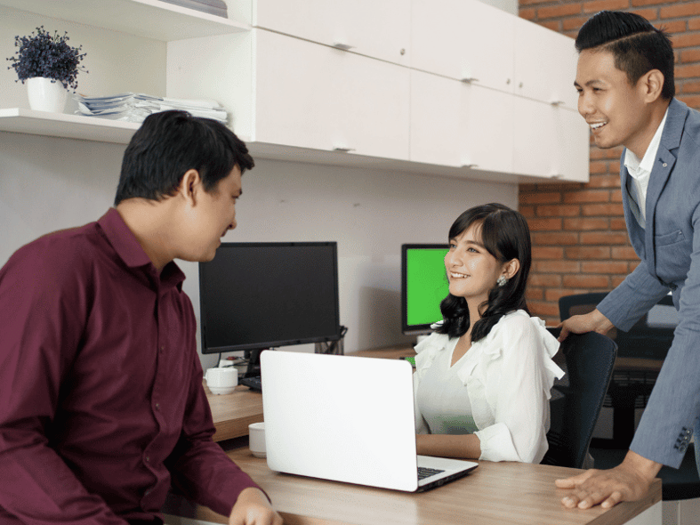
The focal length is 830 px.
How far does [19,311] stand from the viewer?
1180mm

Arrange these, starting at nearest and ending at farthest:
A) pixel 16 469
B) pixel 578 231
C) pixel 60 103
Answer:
pixel 16 469 < pixel 60 103 < pixel 578 231

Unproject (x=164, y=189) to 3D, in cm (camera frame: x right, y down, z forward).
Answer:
(-29, -11, 132)

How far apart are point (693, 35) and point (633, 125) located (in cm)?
285

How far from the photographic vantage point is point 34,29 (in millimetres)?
2342

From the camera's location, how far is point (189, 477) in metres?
1.49

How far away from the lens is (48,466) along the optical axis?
1167 millimetres

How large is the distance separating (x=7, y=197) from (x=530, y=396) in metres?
1.48

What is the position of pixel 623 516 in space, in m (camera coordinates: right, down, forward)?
(0.46, 0.43, 1.37)

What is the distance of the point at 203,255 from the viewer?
1.39 metres

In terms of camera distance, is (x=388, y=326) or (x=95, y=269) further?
(x=388, y=326)

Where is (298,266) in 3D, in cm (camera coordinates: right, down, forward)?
(-18, 1, 292)

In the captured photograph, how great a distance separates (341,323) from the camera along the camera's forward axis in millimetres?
3397

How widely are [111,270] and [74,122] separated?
91 centimetres

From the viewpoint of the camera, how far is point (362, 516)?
136cm

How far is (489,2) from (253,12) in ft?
7.06

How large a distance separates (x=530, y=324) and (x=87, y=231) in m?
1.05

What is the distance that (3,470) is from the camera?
115 cm

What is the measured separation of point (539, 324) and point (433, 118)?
142cm

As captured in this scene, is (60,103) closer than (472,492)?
No

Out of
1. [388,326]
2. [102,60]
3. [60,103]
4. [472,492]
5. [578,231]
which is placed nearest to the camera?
[472,492]

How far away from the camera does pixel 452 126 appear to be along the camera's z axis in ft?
11.0

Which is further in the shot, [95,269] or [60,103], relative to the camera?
[60,103]
